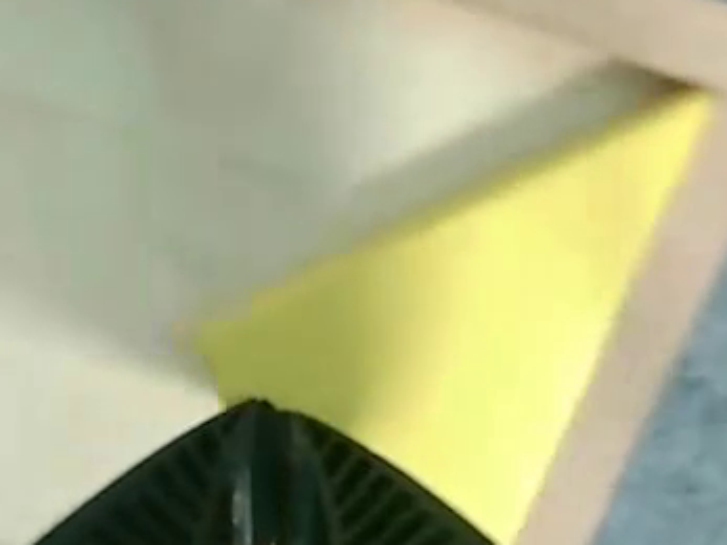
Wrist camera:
How far off is the surface at [713, 369] from whoever took this picture (cm)? Number only.
12.4
the camera and the surface at [244, 177] less than 16 centimetres apart? True or false?
true
how far is the surface at [378, 359] from the surface at [248, 103] in real life
Answer in cm. Number only.
3.4
